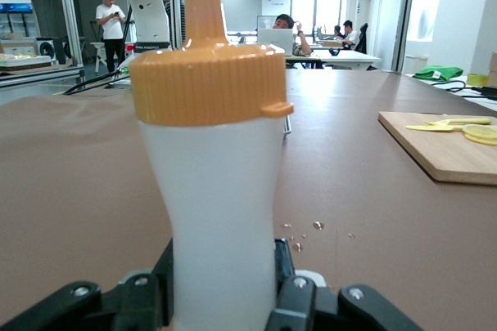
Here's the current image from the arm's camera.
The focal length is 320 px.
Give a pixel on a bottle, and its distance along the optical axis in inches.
218,204, 4.2 inches
